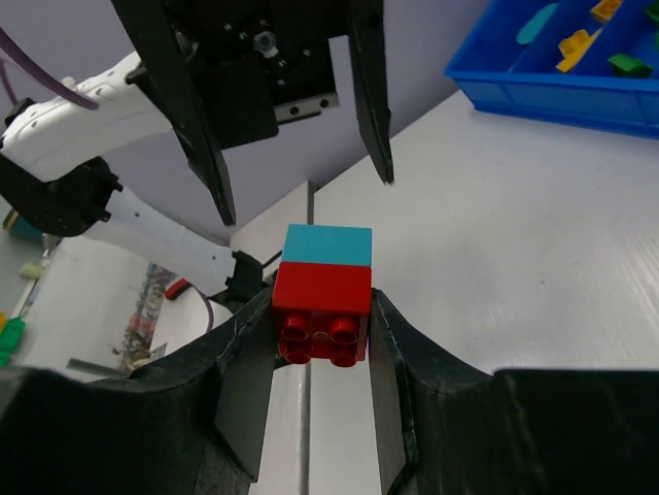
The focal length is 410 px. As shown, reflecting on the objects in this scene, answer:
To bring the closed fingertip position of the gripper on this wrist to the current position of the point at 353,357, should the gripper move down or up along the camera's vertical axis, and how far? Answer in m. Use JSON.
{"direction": "down", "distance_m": 0.021}

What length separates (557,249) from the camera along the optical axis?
42.4 centimetres

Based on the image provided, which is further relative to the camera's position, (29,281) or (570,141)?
(29,281)

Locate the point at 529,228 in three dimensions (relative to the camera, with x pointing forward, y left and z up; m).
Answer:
(0.457, -0.218, 0.019)

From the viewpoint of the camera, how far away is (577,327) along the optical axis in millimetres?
377

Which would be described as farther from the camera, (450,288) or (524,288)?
(450,288)

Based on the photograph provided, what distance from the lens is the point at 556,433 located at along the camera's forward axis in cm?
3.1

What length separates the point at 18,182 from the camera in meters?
0.41

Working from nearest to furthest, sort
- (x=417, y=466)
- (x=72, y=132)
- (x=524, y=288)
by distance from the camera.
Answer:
(x=417, y=466)
(x=72, y=132)
(x=524, y=288)

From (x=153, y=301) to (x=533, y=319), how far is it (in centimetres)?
237.2

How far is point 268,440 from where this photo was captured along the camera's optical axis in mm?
595

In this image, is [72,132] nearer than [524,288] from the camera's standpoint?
Yes

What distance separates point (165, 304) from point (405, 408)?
118.8 centimetres

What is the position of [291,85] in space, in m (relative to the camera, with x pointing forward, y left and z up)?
(0.253, 0.029, 0.101)

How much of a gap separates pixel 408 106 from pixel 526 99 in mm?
264

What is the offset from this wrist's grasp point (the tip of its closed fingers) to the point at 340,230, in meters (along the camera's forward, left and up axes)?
(0.001, -0.006, 0.024)

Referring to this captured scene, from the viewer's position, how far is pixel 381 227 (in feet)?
2.10

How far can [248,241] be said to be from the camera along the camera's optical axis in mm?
928

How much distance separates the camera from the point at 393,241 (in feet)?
1.99

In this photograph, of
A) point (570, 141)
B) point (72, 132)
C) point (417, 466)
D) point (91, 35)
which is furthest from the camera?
point (91, 35)

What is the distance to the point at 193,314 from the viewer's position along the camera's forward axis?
972mm

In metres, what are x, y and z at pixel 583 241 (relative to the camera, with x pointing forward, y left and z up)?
(0.408, -0.250, 0.003)

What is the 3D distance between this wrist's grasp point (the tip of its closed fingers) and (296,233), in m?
0.03

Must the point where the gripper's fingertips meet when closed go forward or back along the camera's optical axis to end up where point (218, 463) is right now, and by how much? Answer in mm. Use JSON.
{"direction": "back", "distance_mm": 74}

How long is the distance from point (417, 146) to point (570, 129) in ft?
0.79

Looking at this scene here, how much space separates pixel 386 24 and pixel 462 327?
0.46m
